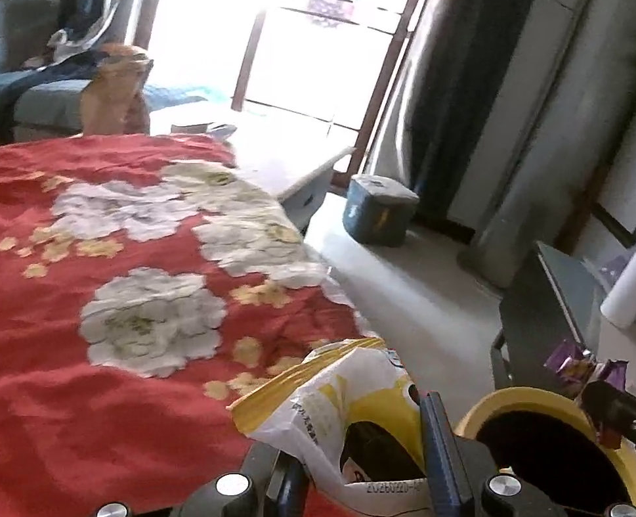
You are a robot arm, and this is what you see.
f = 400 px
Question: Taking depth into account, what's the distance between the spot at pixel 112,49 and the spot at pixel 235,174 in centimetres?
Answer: It's about 217 centimetres.

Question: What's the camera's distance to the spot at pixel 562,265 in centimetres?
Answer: The depth is 105 centimetres.

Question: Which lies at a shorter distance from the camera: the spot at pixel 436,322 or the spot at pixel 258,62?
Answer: Pretty sure it's the spot at pixel 436,322.

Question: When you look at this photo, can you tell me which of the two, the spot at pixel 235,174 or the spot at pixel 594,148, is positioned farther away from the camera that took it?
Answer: The spot at pixel 594,148.

